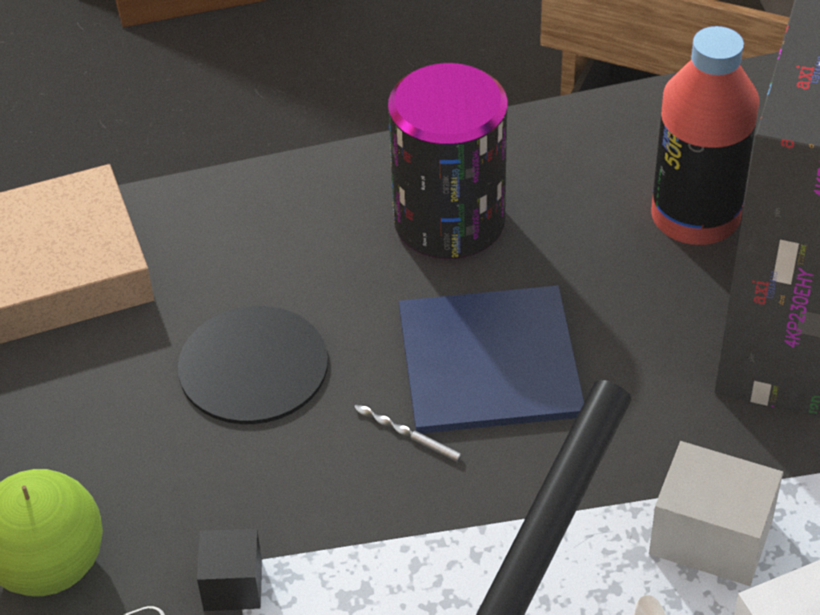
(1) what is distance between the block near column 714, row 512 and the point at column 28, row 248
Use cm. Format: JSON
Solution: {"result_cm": 46.7}
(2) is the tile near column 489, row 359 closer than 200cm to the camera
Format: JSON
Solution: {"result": true}
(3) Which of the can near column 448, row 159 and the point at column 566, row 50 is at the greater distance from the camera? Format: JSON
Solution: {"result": "point at column 566, row 50"}
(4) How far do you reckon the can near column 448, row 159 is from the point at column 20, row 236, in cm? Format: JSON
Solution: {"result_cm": 28.2}
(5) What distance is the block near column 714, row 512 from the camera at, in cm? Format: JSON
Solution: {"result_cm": 97.1}
